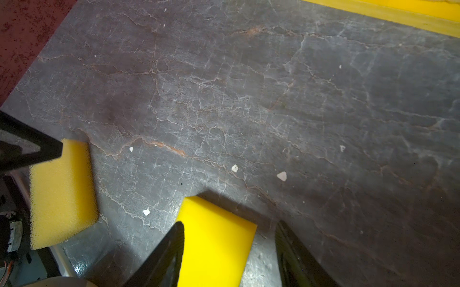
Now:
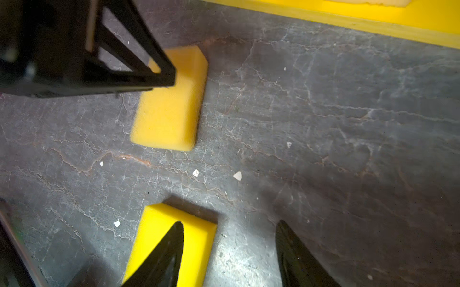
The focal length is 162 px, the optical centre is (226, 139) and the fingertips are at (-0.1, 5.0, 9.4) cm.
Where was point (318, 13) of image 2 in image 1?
[384, 9]
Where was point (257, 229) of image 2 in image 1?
[303, 234]
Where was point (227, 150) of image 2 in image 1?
[270, 148]
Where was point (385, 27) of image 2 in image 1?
out of view
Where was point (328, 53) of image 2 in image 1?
[392, 53]
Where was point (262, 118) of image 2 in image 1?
[312, 117]
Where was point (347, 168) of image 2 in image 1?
[410, 180]
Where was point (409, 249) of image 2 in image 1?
out of view
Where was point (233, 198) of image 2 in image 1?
[276, 199]
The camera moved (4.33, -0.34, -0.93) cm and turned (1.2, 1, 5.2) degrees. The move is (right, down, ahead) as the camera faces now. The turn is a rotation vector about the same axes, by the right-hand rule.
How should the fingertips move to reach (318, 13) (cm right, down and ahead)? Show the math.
Same point in image 1: (384, 9)
Lens distortion: small
With the camera's turn undone = (384, 9) rotated by (-1.2, -1, -5.2) degrees = (364, 3)
Parallax in x = 364 - 318 = 46 px
Pixels from centre = 364 - 226 = 138 px
Depth = (focal length * move right - pixels from centre * move ahead) / parallax = (162 * 4.33 - 138 * (-0.93)) / 46 = (701.46 - (-128.34)) / 46 = 829.8 / 46 = 18.0 cm
Right of the camera ≈ 10.2 cm
Down from the camera ≈ -13.1 cm
From the fingertips = (right, down, depth) - fingertips = (10.2, -13.1, 18.0) - (-0.1, 5.0, 9.4) = (10.3, -18.1, 8.6) cm
Is that point where the fingertips would close? no
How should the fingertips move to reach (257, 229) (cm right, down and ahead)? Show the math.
Same point in image 1: (303, 234)
Lens distortion: small
With the camera's turn undone = (303, 234) rotated by (-1.2, -1, -5.2) degrees = (309, 230)
Parallax in x = 309 - 257 = 52 px
Pixels from centre = 309 - 226 = 83 px
Depth = (focal length * move right - pixels from centre * move ahead) / parallax = (162 * 4.33 - 83 * (-0.93)) / 52 = (701.46 - (-77.19)) / 52 = 778.65 / 52 = 15.0 cm
Right of the camera ≈ 2.9 cm
Down from the camera ≈ 7.8 cm
From the fingertips = (right, down, depth) - fingertips = (2.9, 7.8, 15.0) - (-0.1, 5.0, 9.4) = (3.0, 2.8, 5.6) cm
Is that point where the fingertips would close? no
